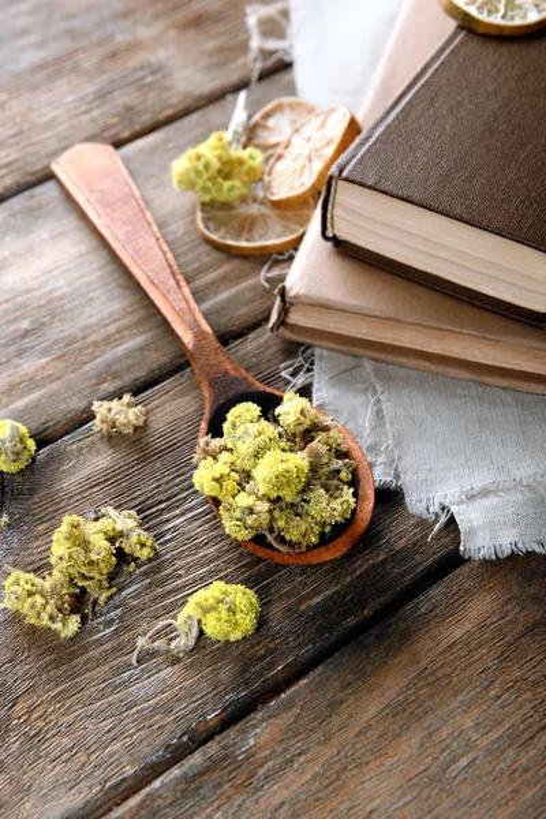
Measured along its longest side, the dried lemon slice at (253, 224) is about 0.046 metres.
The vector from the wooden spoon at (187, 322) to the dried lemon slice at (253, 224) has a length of 0.061 metres.
